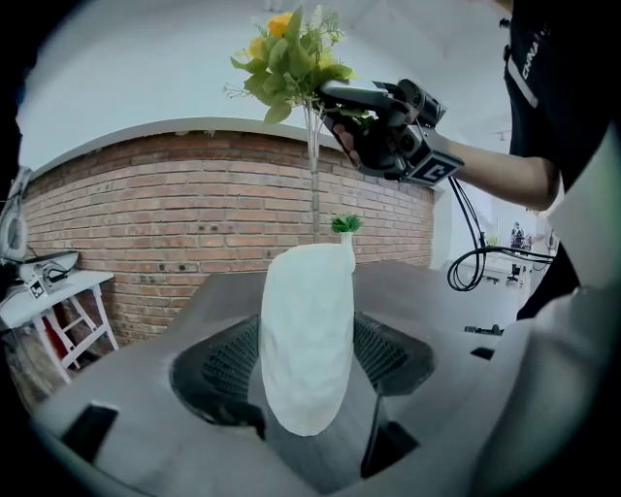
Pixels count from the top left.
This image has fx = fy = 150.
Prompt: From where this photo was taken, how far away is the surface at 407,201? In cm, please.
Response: around 107.7cm

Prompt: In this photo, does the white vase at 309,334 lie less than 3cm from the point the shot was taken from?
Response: no

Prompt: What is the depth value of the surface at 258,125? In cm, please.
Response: around 53.4cm

